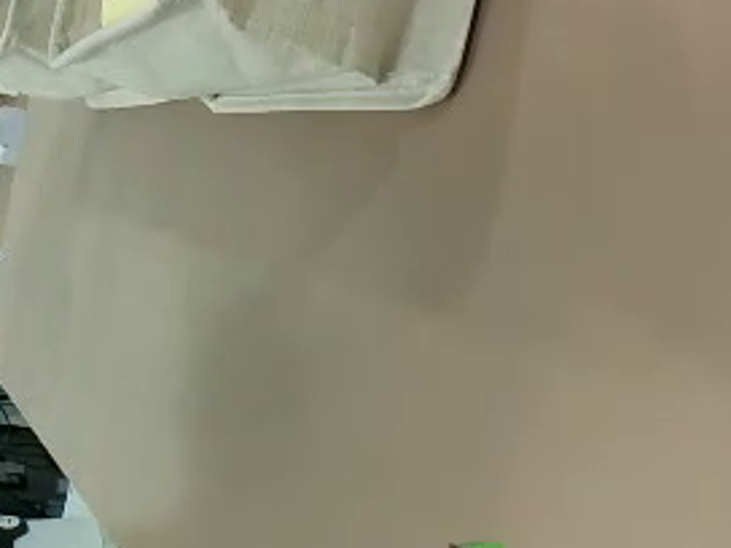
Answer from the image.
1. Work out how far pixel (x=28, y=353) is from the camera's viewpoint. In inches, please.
~38.2 in
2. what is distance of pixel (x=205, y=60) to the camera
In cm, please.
~42.8 cm
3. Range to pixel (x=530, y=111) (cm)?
~37.0 cm
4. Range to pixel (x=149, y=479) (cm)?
~62.8 cm
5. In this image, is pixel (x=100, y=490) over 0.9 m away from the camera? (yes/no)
no
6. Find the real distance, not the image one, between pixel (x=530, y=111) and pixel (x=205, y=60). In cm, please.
~15.0 cm
